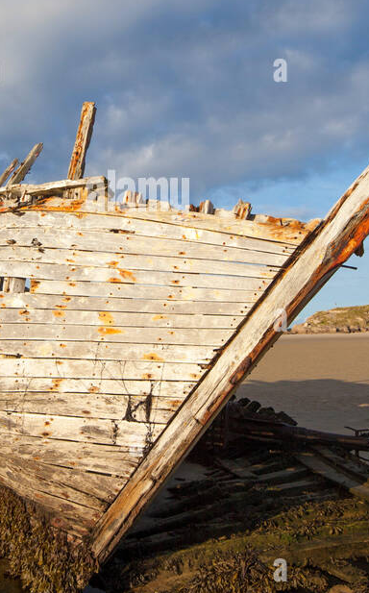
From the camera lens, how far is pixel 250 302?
16.5 ft

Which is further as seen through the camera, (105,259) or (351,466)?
(351,466)

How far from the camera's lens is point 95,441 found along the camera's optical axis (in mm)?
5337

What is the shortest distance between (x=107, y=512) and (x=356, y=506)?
2.80m

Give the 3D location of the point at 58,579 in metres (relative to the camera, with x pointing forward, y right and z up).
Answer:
(5.69, -1.16, -2.53)

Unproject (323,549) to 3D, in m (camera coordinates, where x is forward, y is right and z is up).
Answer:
(5.83, 1.23, -2.25)

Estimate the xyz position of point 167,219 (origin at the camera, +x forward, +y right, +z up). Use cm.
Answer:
(515, -15, 66)

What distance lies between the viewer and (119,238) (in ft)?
17.1

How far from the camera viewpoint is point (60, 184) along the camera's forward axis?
219 inches

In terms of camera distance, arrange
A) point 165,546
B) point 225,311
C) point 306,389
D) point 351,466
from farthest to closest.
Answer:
point 306,389
point 351,466
point 165,546
point 225,311

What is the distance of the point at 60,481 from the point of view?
5588 mm

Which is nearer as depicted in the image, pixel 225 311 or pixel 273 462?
pixel 225 311

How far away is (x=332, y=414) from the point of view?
1635 cm

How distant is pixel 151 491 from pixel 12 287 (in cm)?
217

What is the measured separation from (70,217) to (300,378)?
20.4 m

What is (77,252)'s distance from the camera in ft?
17.4

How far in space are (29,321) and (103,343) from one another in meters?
0.77

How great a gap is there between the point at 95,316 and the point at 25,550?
2.69m

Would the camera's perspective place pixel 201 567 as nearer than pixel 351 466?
Yes

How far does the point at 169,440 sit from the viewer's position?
17.1ft

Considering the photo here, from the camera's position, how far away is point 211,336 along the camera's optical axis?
16.7 ft

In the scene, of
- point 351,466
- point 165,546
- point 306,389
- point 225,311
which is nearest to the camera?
point 225,311

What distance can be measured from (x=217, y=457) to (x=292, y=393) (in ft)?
39.7
